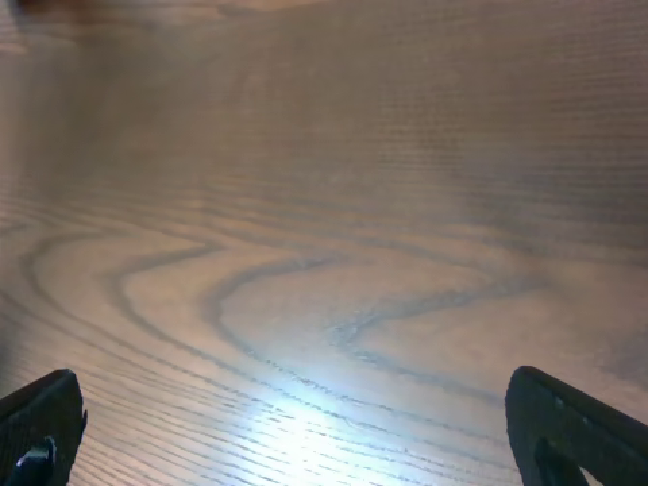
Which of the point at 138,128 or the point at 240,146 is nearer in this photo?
the point at 240,146

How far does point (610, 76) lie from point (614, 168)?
4.8cm

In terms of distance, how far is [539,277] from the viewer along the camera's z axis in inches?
9.03

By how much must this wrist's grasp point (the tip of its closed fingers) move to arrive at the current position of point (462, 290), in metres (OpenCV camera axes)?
(0.082, -0.009, 0.147)

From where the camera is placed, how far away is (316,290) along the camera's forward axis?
0.270m

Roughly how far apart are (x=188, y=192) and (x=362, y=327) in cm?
16.2

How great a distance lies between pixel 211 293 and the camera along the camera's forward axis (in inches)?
11.68

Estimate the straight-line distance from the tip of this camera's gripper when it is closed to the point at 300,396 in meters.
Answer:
0.178

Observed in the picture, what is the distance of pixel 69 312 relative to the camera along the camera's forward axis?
34.2cm

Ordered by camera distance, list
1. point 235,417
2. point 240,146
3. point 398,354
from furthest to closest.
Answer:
point 240,146 > point 235,417 > point 398,354

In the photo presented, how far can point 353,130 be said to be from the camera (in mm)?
279

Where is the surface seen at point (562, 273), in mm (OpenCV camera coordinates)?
(117, 15, 226)

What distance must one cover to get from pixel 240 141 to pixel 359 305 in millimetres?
144

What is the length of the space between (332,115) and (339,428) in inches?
7.56

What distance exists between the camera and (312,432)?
0.257 meters

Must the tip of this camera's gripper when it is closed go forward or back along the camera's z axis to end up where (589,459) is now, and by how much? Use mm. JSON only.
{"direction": "back", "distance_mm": 21}

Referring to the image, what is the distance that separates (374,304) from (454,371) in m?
0.055

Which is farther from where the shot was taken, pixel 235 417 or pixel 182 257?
pixel 182 257

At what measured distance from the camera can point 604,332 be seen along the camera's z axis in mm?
216

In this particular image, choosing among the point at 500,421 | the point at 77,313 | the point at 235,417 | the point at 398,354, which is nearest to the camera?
the point at 500,421

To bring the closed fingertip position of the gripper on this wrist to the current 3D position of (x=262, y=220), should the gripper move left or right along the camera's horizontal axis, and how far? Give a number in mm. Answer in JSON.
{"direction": "left", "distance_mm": 33}

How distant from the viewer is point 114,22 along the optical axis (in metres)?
0.380

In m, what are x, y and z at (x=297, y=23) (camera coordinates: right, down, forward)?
(-0.019, -0.155, 0.307)

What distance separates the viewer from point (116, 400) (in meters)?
0.311

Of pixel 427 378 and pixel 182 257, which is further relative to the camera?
pixel 182 257

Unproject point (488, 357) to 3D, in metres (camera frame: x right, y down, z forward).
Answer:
(0.083, 0.058, 0.232)

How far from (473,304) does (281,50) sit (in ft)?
0.698
